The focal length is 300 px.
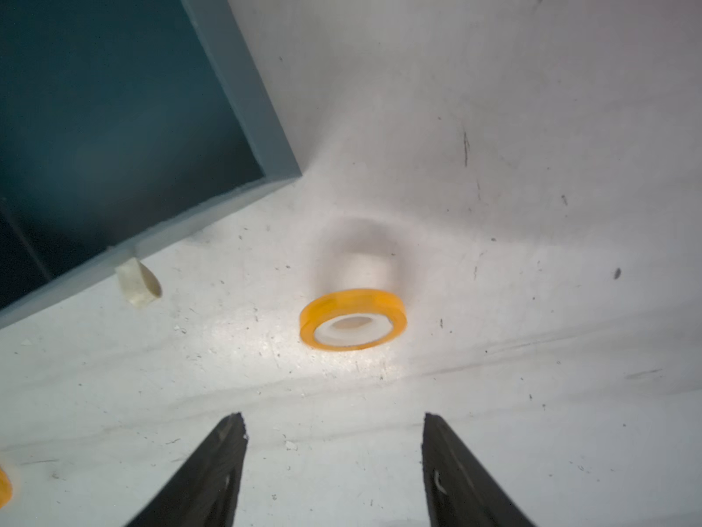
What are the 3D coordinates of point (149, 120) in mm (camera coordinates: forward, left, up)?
(151, 108, 71)

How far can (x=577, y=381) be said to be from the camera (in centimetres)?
17.3

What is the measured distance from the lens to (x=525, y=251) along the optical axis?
0.158 m

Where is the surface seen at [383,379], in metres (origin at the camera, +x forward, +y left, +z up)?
(0.182, -0.019, -0.066)

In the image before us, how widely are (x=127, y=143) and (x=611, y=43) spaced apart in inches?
9.36

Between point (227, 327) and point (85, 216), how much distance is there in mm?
104

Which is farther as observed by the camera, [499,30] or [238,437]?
[499,30]

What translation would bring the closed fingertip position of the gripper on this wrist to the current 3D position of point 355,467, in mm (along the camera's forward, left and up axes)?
(104, -8, -77)

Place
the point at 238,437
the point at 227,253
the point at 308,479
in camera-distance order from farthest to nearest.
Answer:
1. the point at 308,479
2. the point at 227,253
3. the point at 238,437

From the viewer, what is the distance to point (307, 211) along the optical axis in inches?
6.31

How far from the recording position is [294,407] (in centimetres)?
19.2

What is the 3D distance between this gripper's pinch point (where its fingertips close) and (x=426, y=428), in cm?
3.0

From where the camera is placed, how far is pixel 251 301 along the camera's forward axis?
0.576ft

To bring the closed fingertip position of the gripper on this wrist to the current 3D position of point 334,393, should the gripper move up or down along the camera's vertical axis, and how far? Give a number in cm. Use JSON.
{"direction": "down", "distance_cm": 2.6}

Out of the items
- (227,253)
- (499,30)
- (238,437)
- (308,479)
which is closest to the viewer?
(238,437)

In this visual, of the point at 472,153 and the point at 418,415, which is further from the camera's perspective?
the point at 418,415

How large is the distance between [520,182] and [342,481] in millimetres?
205

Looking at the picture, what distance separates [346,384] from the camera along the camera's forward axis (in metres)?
0.185

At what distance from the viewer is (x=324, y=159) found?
153mm

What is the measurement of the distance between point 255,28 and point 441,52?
0.293 feet

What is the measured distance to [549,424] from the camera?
18.1 cm

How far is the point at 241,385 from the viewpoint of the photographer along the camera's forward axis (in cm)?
19.0

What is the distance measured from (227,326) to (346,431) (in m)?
0.100

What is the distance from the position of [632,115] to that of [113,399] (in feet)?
1.116

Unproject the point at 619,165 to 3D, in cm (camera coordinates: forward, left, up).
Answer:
(14.6, -12.5, 4.3)

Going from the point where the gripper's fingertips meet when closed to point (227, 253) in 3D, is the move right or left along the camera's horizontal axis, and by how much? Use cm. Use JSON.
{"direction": "left", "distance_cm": 6.7}

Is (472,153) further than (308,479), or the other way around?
(308,479)
